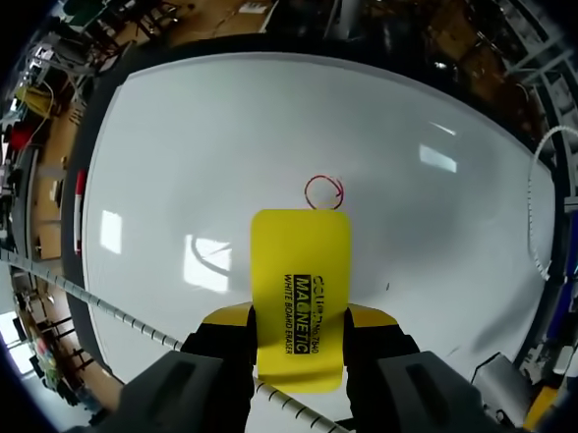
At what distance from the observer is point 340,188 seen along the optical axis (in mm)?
185

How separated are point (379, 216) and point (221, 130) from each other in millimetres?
181

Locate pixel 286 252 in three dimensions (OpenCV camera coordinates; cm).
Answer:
(-0.1, 1.6, 9.2)

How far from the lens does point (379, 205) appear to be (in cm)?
18.2

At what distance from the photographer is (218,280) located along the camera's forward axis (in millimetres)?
195

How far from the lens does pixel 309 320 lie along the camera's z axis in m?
0.09

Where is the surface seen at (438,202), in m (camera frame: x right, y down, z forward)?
(0.156, -0.015, 0.176)

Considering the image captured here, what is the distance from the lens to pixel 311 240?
92 millimetres

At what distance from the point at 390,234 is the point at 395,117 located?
12.3cm

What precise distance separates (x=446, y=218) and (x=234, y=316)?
21.8 centimetres

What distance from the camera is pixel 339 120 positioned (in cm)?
18.5

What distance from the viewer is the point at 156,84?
0.680ft

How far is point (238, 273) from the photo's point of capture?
0.19 m

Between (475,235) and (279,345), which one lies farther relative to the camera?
(475,235)

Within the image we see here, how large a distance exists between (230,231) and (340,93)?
180 mm

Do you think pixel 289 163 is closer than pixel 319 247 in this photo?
No

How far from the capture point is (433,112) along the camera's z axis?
0.17 m

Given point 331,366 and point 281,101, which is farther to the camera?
point 281,101

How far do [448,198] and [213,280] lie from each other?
0.864ft

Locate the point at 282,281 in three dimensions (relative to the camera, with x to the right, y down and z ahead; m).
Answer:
(-0.003, 0.029, 0.090)

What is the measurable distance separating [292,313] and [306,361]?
0.03 metres
